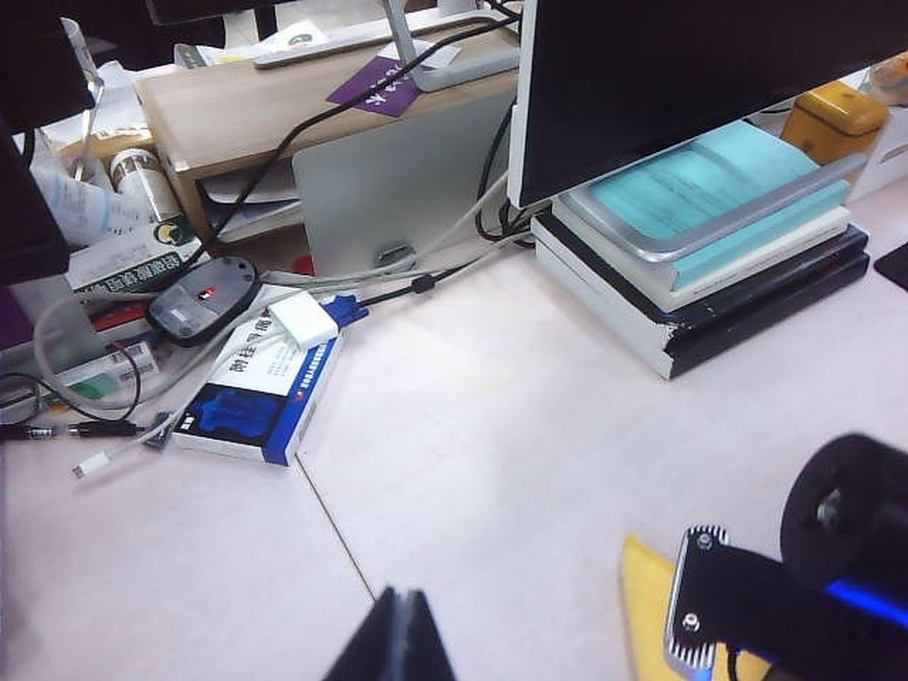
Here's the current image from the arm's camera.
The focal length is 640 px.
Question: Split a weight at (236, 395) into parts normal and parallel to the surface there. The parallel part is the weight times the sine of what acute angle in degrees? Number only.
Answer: 0

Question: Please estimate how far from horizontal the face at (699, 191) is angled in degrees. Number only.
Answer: 0

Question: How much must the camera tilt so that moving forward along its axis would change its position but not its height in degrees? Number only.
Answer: 47

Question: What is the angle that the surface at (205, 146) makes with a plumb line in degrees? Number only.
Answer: 90

